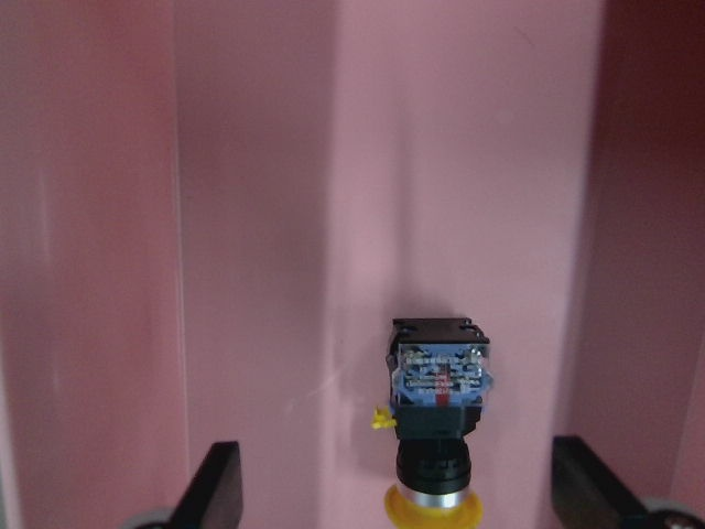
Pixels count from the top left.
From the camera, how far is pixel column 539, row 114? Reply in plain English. 19.3 cm from the camera.
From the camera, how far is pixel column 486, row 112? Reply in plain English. 19.3 cm from the camera.
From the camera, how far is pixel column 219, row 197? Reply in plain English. 19.7 cm from the camera.
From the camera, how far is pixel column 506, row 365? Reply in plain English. 21.6 cm from the camera.
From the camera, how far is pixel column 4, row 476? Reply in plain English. 11.1 cm from the camera.
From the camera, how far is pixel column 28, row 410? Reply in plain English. 11.5 cm from the camera.
